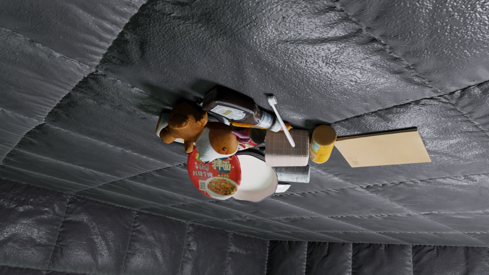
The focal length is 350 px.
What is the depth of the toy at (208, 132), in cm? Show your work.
Edge pixels: (168, 117), (236, 152)
True span across the view ≈ 18.8 cm
Span in pixels = √((236 - 168)² + (152 - 117)²) = 76 px
Depth = focal length × true span / span in pixels = 350 × 18.8 / 76 = 86.6 cm
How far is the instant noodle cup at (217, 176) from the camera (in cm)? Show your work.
Edge pixels: (187, 171), (241, 171)
True span across the view ≈ 16.8 cm
Span in pixels = 241 - 187 = 54 px
Depth = focal length × true span / span in pixels = 350 × 16.8 / 54 = 108.9 cm
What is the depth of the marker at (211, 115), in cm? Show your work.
Edge pixels: (197, 99), (229, 125)
True span across the view ≈ 10.2 cm
Span in pixels = √((229 - 197)² + (125 - 99)²) = 41 px
Depth = focal length × true span / span in pixels = 350 × 10.2 / 41 = 87.1 cm
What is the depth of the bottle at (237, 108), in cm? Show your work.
Edge pixels: (202, 99), (282, 129)
True span across the view ≈ 19.7 cm
Span in pixels = √((282 - 202)² + (129 - 99)²) = 85 px
Depth = focal length × true span / span in pixels = 350 × 19.7 / 85 = 81.1 cm
